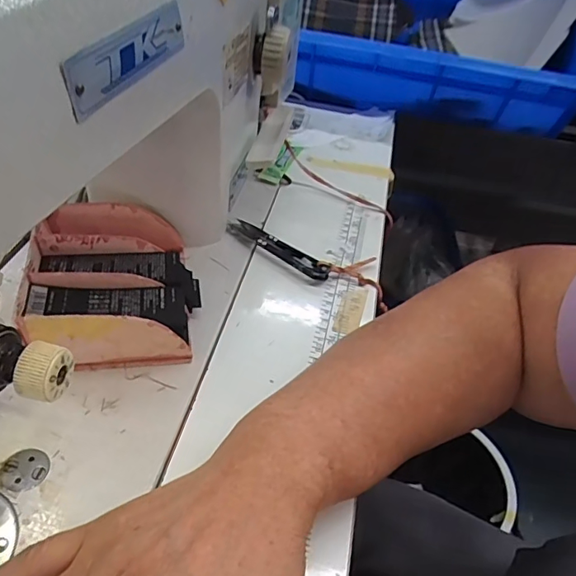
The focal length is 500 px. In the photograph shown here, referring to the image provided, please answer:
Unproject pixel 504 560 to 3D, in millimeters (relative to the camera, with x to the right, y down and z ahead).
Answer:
(182, 230, 418)

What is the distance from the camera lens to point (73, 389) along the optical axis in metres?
0.305

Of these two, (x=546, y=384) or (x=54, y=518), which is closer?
(x=54, y=518)

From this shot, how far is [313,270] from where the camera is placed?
0.402 metres

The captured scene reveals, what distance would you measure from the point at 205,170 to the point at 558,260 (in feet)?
0.827

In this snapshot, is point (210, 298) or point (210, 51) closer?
point (210, 51)

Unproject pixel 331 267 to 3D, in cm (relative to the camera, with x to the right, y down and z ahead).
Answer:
(3.5, -1.6, 40.5)

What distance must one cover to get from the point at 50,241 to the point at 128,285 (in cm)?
6.5

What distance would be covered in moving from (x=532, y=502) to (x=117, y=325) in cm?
101.9

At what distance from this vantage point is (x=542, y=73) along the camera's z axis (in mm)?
605

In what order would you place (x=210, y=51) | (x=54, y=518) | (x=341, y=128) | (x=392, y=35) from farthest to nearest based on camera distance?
(x=392, y=35) > (x=341, y=128) > (x=210, y=51) > (x=54, y=518)

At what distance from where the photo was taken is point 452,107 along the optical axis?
0.680 metres

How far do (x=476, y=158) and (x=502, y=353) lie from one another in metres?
0.495

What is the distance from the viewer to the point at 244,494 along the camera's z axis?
221mm

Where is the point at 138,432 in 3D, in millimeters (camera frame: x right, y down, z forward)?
(-89, 85, 289)

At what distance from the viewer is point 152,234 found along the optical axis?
0.393 m

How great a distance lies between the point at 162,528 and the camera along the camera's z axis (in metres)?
0.212

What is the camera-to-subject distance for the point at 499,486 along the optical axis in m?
0.801

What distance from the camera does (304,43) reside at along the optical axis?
24.75 inches

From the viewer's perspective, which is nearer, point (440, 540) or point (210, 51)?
point (210, 51)

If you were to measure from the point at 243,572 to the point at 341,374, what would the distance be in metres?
0.112

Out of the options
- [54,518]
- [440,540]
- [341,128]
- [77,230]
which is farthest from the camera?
[341,128]

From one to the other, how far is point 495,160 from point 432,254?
26.2 centimetres
